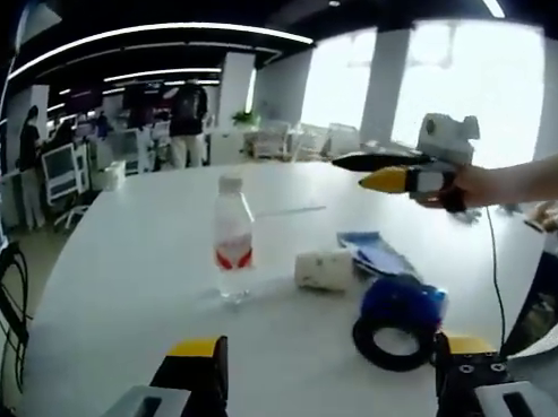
Operator: Can you tell how far the spot at pixel <319, 74> is from the camera in cm?
Robot: Around 391.4 cm.
Operator: Is the spot at pixel <267, 36> nearer the camera than the spot at pixel <363, 331>, or is it the reverse?
Robot: The spot at pixel <363, 331>.
Operator: Can you see whether the spot at pixel <262, 259> or the spot at pixel <153, 341> is farther from the camera?
Robot: The spot at pixel <262, 259>.
Operator: Could you estimate how far the spot at pixel <140, 165> is from the camera in cm?
Robot: Around 246.0 cm.
Operator: Can you tell how far the spot at pixel <405, 388> is from the camera in cm?
Robot: Around 18.5 cm.
Operator: Please determine how far apart the spot at pixel <319, 74> and the spot at pixel <363, 331> are. (Unit: cm)
Robot: Around 455.3 cm.
